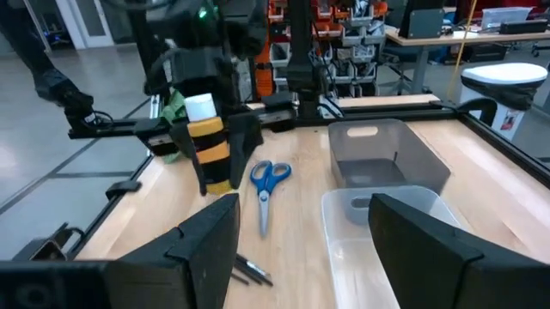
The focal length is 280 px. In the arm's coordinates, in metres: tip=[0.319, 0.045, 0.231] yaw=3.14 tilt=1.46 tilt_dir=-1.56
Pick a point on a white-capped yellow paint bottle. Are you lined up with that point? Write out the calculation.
White-capped yellow paint bottle: pixel (209, 141)
Where the gripper would land if lowered vertically: below the picture
Gap right in the picture ≈ -0.080 m
Gap up in the picture ≈ 0.159 m
Picture right, in the arm's axes = (cos(yaw), sin(yaw)) = (cos(3.14), sin(3.14)) = (-1.000, 0.002)
Picture up, in the arm's axes = (-sin(yaw), cos(yaw)) = (-0.002, -1.000)
Move = gap right * picture right + gap up * picture up = -0.080 * (-1.000, 0.002) + 0.159 * (-0.002, -1.000) = (0.080, -0.159) m
New position = tip + move = (0.319, 0.045) + (0.080, -0.159) = (0.399, -0.114) m
Distance to move = sqrt(0.080^2 + (-0.159)^2) = 0.178 m
Lined up (within 0.02 m)? 0.178 >= 0.02, so no
